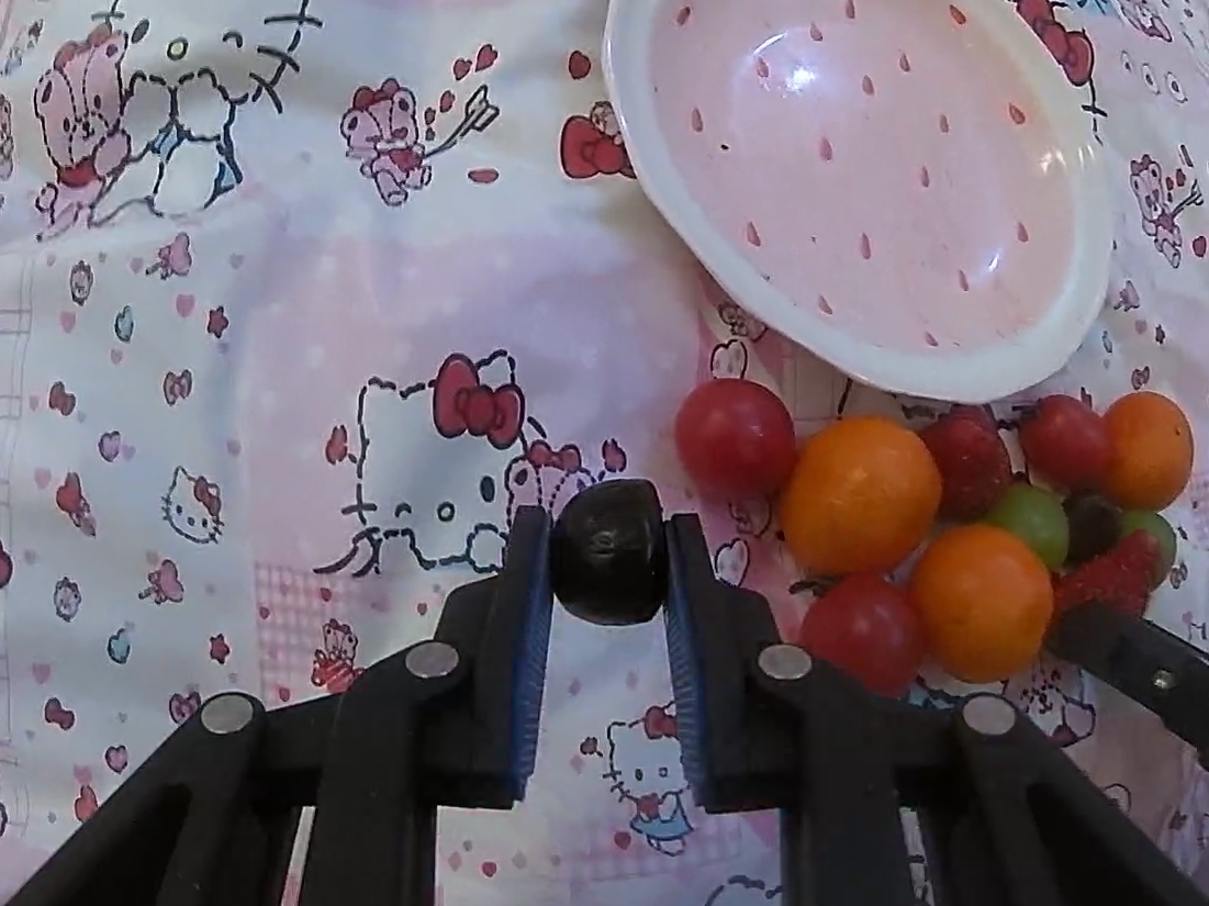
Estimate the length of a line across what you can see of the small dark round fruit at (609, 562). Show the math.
True size ≈ 2.5 cm
Opposite edges: (609, 481), (609, 626)
Size in pixels = 626 − 481 = 145 px
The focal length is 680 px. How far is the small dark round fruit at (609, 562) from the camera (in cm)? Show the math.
Distance from the camera = focal length × true size ÷ size in pixels = 680 × 2.5 ÷ 145 = 11.7 cm
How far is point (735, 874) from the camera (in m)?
0.127
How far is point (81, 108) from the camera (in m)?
0.157
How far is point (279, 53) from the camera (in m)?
0.175
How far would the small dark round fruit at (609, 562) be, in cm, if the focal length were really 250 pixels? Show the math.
Distance from the camera = focal length × true size ÷ size in pixels = 250 × 2.5 ÷ 145 = 4.3 cm
